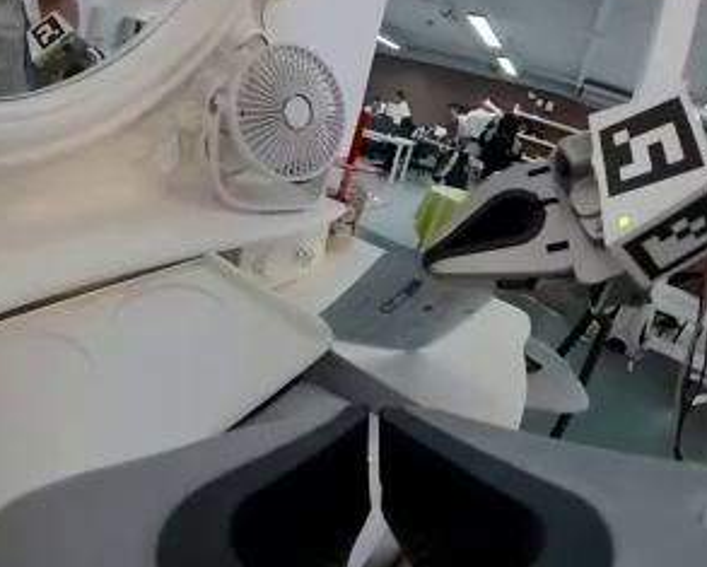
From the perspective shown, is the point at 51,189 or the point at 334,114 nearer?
the point at 51,189

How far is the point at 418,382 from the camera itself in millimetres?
354

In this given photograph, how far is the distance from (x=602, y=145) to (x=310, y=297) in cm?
34.6

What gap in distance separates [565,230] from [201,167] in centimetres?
38.9

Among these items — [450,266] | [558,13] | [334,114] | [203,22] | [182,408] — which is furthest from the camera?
[558,13]

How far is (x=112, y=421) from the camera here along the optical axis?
16.8cm

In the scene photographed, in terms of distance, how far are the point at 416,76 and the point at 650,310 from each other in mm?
3897

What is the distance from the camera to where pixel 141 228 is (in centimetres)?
30.6

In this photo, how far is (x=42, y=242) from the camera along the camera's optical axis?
0.24 metres

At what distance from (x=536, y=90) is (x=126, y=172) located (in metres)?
4.88

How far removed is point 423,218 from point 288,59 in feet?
9.08

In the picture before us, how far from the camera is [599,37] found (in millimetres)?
2933

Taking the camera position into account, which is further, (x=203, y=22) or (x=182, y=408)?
(x=203, y=22)

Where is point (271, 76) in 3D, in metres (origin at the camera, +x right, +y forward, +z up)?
(-0.086, 0.330, 0.209)

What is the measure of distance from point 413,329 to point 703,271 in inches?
9.46

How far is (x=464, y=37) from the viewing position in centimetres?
363.4

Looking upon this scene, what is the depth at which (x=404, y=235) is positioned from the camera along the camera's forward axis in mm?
3370

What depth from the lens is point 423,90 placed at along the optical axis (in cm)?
428.2

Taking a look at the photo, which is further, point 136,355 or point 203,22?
point 203,22

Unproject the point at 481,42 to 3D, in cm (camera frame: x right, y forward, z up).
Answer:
(152.6, 361.5, 285.9)

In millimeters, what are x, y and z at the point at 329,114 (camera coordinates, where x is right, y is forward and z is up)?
(-30, 394, 195)

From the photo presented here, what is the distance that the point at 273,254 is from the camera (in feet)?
1.34

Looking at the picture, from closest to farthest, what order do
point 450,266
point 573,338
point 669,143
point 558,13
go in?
point 669,143 → point 450,266 → point 573,338 → point 558,13
